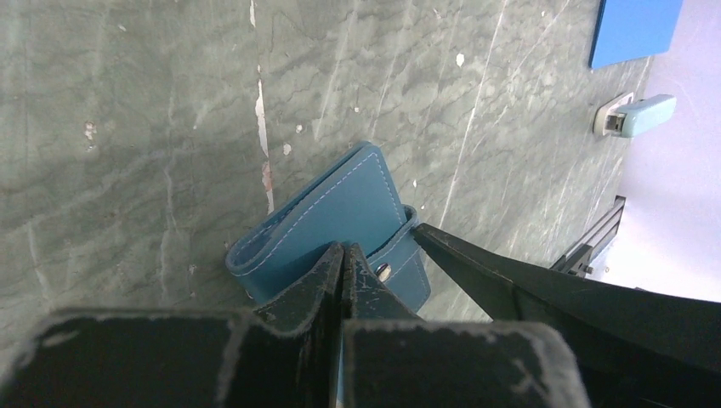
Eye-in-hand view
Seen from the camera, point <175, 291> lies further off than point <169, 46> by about 2.0 cm.
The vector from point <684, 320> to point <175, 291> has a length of 14.8 cm.
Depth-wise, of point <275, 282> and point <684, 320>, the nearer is point <684, 320>.
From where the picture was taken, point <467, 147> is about 21.9 cm away.
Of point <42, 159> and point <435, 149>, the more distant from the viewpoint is point <435, 149>.
